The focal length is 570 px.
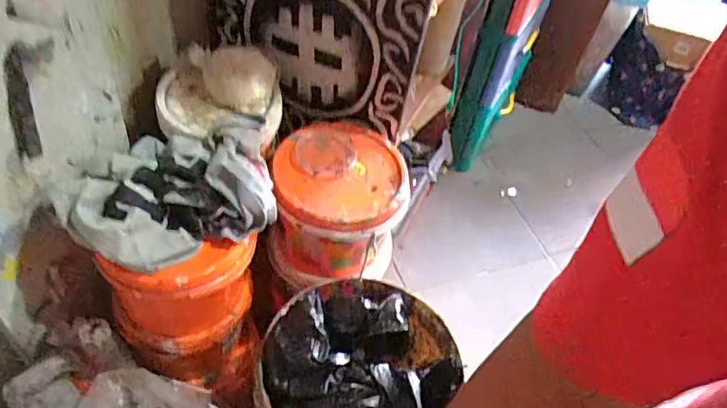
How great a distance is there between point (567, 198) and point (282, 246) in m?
1.06

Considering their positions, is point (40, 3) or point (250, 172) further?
point (250, 172)

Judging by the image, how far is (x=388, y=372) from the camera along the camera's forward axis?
31.90 inches

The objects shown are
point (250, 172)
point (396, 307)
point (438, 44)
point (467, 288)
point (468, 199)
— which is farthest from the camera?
point (468, 199)

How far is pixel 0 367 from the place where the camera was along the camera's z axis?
87.8 cm

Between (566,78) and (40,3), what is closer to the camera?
(40,3)

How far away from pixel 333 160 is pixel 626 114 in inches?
50.68

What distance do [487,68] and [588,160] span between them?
1.802ft

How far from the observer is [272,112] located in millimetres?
862

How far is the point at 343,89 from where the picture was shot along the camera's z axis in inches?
38.68

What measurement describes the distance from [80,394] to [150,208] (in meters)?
0.34

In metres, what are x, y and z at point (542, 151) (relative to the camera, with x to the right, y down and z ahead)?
(0.546, -0.161, 1.771)

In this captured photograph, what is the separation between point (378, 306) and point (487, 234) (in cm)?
84.3

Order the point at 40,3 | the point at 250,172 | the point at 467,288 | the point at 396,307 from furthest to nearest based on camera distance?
the point at 467,288, the point at 396,307, the point at 250,172, the point at 40,3

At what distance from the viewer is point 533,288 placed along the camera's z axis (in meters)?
1.42

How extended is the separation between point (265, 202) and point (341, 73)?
299 millimetres

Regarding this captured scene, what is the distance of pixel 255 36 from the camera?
94.1 cm

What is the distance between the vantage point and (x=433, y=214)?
63.69 inches

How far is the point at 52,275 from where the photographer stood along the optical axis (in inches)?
33.40

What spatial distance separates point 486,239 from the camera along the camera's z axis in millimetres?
1628

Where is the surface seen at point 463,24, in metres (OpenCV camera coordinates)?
(0.218, -0.392, 1.257)

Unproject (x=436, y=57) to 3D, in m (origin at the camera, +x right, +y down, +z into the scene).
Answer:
(0.162, -0.326, 1.278)

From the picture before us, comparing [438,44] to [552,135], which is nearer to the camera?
[438,44]
